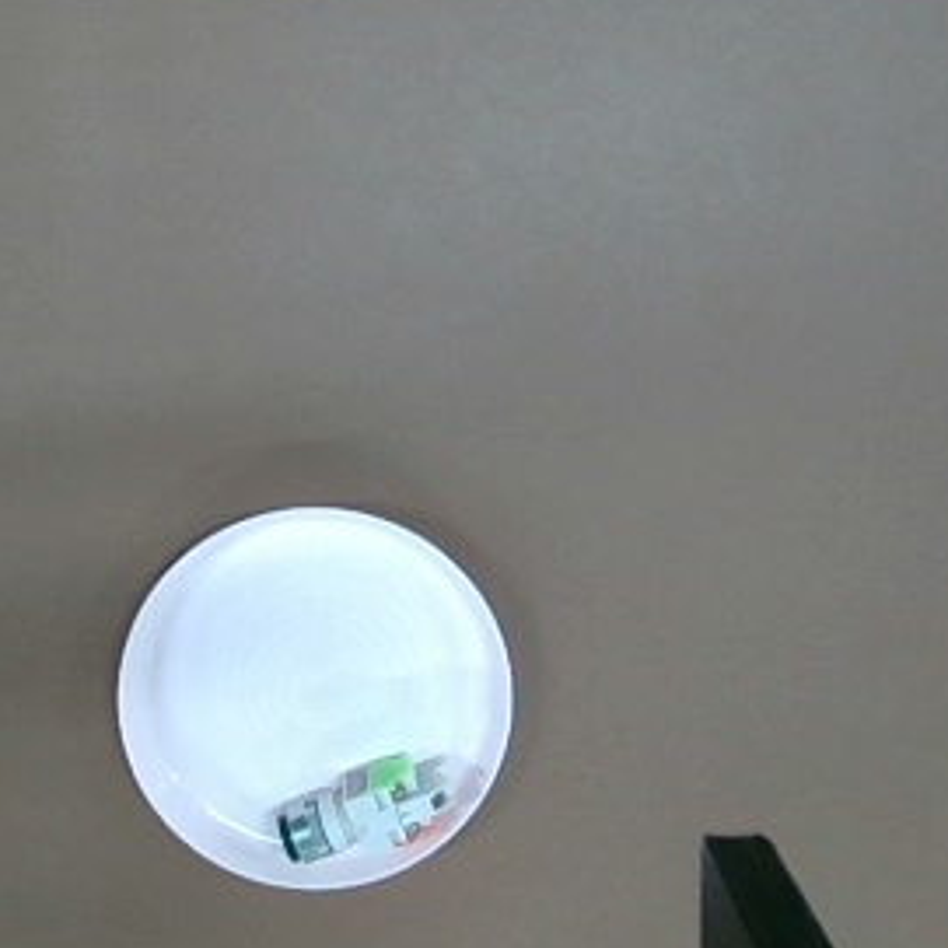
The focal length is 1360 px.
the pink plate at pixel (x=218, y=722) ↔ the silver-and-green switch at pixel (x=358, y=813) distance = 79 mm
